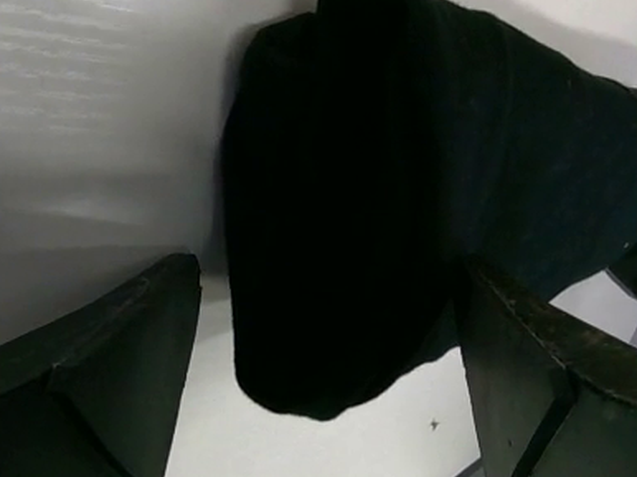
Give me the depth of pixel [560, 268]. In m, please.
about 0.200 m
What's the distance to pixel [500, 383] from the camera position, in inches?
about 4.1 in
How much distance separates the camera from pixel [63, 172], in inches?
about 4.7 in
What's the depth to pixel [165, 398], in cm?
about 12.5 cm
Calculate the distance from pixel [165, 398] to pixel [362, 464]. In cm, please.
about 18.9 cm
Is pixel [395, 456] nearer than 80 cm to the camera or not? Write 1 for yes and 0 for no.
1
